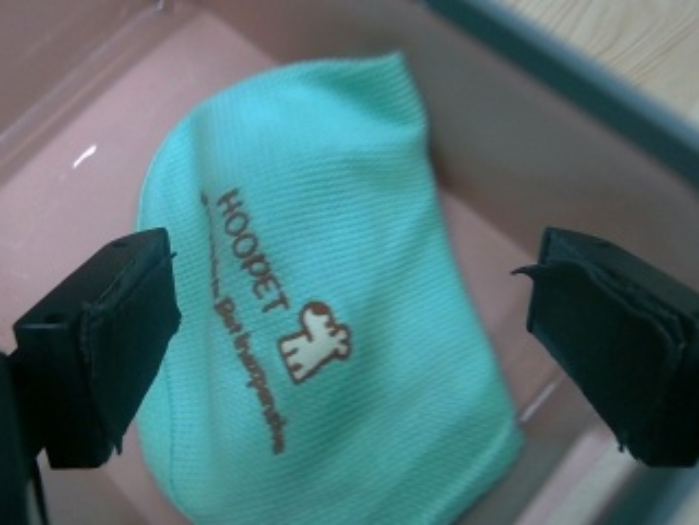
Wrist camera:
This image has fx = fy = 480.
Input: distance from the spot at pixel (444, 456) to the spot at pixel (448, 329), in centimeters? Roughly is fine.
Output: 4 centimeters
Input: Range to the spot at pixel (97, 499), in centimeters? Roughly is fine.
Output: 17 centimeters
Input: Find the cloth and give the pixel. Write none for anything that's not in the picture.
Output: (326, 318)
